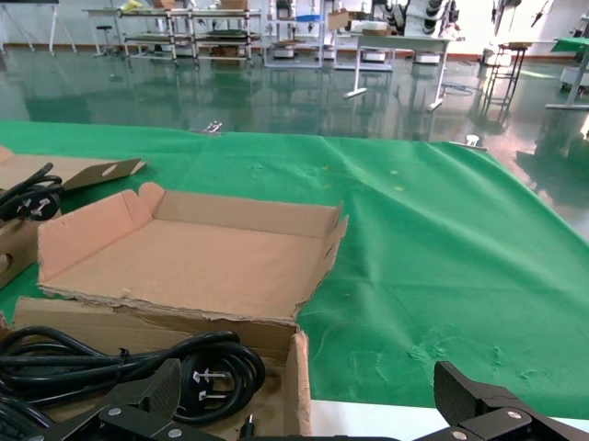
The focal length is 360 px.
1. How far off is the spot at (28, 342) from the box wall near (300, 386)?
Somewhere around 23 cm.
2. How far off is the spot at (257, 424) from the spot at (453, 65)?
Somewhere around 493 cm.
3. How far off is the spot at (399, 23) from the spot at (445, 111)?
Somewhere around 81 cm.
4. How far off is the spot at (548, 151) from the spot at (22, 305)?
Somewhere around 287 cm.
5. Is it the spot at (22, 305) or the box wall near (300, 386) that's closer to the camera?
the box wall near (300, 386)
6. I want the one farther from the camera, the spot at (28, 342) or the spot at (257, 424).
That's the spot at (28, 342).
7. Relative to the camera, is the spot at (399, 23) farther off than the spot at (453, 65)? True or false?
False
